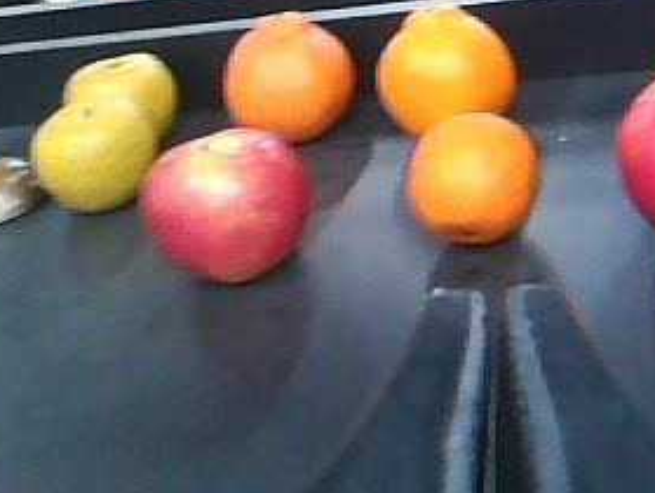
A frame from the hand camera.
Tell me how much more distant the point at <207, 313> is than the point at <583, 358>. In centimeters, please. Answer in JSON.
Answer:
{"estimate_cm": 60.2}
If you stretched a string from the point at <31, 350> straight to the point at <109, 78>, how long would it be in centimeters? Answer in JSON.
Answer:
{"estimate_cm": 27.2}
Quick one: depth of the point at <109, 78> in centimeters? Answer in JSON.
Answer:
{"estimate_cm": 91.4}
Can you estimate how far the point at <388, 311> is from the point at <318, 257> in centimeters? Answer in JSON.
Answer:
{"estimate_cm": 8.7}
I want to know how far the point at <414, 15> is from the camera. In centimeters, please. Answer in JSON.
Answer:
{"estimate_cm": 80.3}
